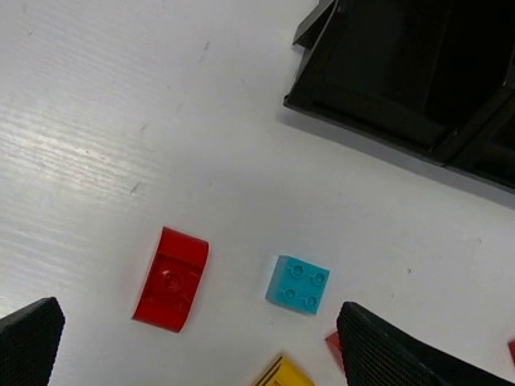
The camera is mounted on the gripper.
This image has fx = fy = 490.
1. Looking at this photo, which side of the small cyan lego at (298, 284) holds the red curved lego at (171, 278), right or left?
left
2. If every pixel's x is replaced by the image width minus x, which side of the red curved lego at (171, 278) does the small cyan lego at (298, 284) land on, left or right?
left
